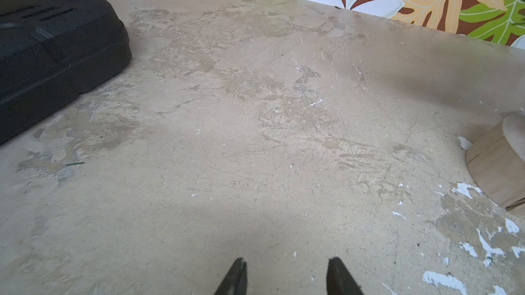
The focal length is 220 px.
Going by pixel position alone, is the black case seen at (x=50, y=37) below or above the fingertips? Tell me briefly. The black case seen at (x=50, y=37) appears above the fingertips in the picture.
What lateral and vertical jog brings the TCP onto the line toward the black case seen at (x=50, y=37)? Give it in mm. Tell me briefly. 200 mm to the left and 80 mm up, roughly.
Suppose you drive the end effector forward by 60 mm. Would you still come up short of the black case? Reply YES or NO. YES
